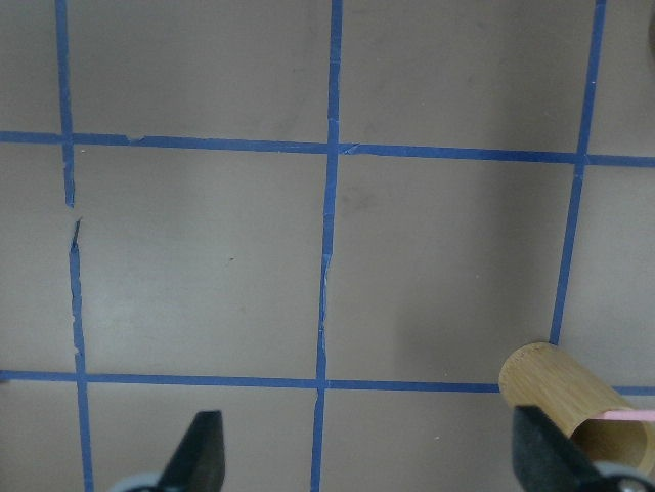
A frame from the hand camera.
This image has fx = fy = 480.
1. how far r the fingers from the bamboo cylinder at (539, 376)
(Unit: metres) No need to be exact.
0.34 m
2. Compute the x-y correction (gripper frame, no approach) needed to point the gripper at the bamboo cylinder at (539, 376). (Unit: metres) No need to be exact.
right by 0.18 m and down by 0.09 m
